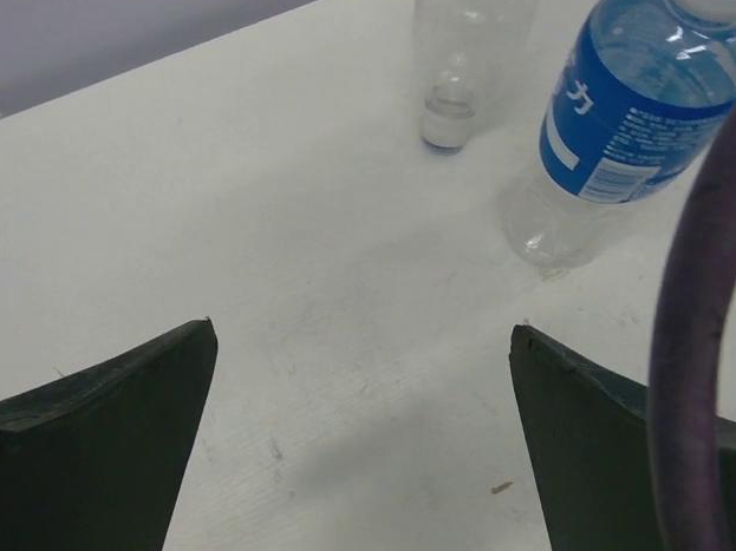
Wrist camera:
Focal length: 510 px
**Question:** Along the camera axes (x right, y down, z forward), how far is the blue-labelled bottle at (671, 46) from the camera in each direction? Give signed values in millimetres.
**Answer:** (90, -70, 156)

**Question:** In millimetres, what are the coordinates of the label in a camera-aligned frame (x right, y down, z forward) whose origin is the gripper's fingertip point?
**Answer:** (93, -65, 33)

